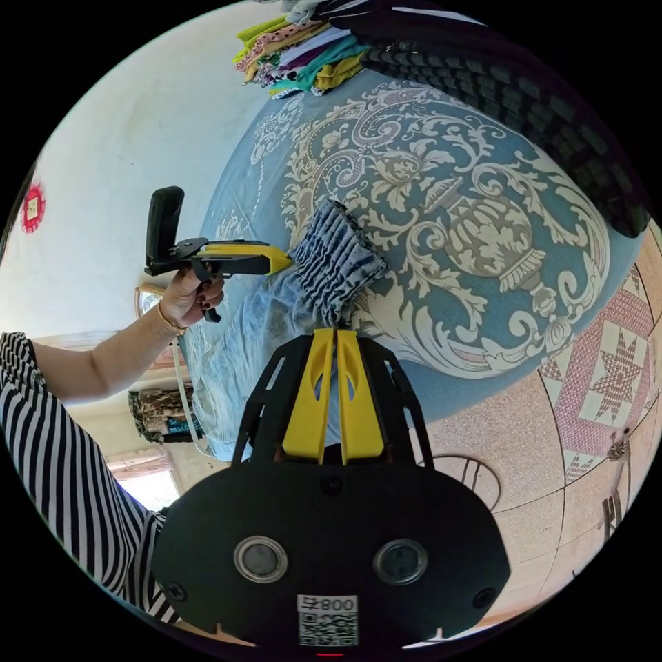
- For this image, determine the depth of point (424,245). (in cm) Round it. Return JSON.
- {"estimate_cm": 10}
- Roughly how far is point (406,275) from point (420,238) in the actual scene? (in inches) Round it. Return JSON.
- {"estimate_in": 1}
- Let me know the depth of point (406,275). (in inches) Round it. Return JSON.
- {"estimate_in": 4}
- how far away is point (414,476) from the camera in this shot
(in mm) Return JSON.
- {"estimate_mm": 45}
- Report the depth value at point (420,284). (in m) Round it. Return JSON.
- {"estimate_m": 0.11}
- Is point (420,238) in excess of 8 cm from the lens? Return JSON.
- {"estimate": true}
